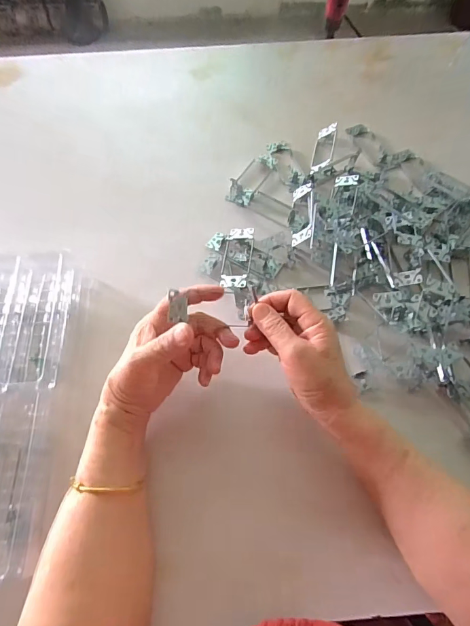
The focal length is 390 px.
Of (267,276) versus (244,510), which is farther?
(267,276)

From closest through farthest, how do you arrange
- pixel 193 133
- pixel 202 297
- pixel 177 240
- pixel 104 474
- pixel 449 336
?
pixel 104 474
pixel 202 297
pixel 449 336
pixel 177 240
pixel 193 133

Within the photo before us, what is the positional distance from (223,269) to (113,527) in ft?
1.020

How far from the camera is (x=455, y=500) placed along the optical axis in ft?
1.081

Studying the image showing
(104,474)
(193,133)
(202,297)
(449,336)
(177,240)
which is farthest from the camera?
(193,133)

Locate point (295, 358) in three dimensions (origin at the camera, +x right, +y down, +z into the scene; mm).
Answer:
(56, 43, 362)

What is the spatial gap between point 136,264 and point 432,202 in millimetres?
419

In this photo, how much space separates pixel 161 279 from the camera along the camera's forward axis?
53.6cm

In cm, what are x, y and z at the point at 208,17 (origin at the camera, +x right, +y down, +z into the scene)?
(-13.5, -149.0, 196.2)

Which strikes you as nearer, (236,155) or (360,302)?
(360,302)

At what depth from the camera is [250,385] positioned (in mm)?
441

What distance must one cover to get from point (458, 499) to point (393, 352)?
166 mm

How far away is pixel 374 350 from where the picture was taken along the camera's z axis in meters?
0.457

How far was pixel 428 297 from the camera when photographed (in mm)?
476

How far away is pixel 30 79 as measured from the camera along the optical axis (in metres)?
0.703

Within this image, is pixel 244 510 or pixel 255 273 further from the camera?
pixel 255 273

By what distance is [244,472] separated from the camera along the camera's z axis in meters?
0.422

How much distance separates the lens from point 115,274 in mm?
530

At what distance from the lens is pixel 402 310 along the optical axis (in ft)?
1.459

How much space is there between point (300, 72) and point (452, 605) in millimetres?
782

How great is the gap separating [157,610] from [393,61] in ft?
2.919

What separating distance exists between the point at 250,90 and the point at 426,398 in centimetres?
57.8

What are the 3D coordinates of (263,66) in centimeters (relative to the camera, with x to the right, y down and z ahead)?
(5.3, -45.4, 71.6)
